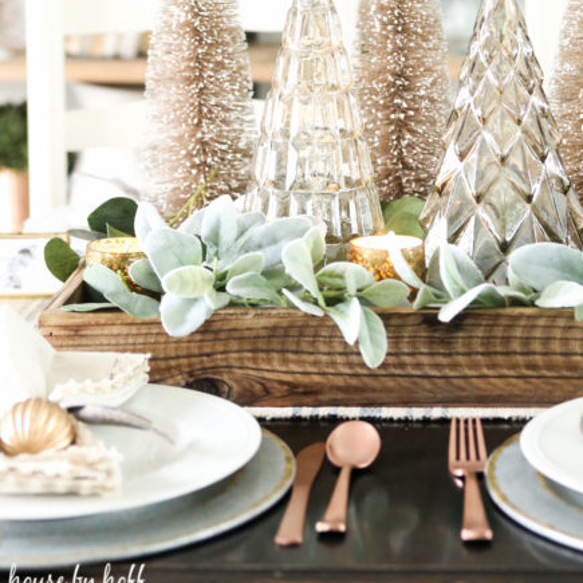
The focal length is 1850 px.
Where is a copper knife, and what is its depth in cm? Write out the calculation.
Pixel: (300, 495)
Edge pixels: (286, 544), (315, 442)
Size in the image = √((315 − 286)² + (544 − 442)²) = 106 px
Physical size ≈ 7.2 cm
Distance from the camera = focal length × physical size ÷ size in the image = 1850 × 7.2 ÷ 106 = 125.7 cm
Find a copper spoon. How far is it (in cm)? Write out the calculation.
Pixel: (346, 459)
Edge pixels: (329, 530), (361, 420)
Size in the image = √((361 − 329)² + (530 − 420)²) = 115 px
Physical size ≈ 8.1 cm
Distance from the camera = focal length × physical size ÷ size in the image = 1850 × 8.1 ÷ 115 = 130.3 cm
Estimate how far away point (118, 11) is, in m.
2.62
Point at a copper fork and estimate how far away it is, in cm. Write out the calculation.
Pixel: (469, 476)
Edge pixels: (464, 420), (476, 540)
Size in the image = √((476 − 464)² + (540 − 420)²) = 121 px
Physical size ≈ 8.5 cm
Distance from the camera = focal length × physical size ÷ size in the image = 1850 × 8.5 ÷ 121 = 130.0 cm
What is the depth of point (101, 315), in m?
1.42
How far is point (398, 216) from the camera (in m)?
1.62
